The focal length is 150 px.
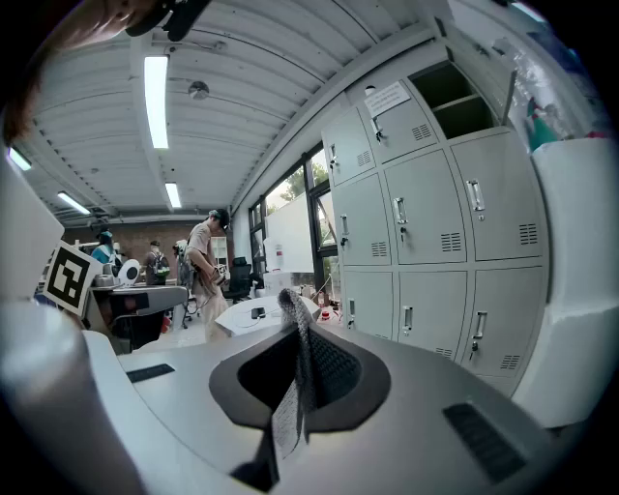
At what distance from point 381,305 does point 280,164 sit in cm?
262.7

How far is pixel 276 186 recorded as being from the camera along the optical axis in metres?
2.925

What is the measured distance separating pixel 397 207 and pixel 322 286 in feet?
5.102

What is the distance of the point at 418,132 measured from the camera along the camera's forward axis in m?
0.424

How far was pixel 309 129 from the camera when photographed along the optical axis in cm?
161.3

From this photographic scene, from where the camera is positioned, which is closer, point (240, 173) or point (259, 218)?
point (240, 173)

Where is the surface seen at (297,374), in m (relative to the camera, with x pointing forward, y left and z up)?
(0.093, 0.008, -0.097)

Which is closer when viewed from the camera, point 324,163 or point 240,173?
point 324,163

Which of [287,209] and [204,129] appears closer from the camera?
[204,129]

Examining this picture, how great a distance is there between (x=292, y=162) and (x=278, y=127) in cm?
66.3

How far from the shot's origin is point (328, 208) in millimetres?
1973

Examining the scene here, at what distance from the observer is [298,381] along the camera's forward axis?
91 mm

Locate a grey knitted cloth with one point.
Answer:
[302, 349]

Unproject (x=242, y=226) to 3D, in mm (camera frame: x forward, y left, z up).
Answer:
(3988, 1898, 646)

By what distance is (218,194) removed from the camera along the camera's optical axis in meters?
3.509

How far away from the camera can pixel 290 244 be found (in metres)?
2.594

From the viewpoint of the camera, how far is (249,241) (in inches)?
159.66

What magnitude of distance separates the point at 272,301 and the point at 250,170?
290.8 cm
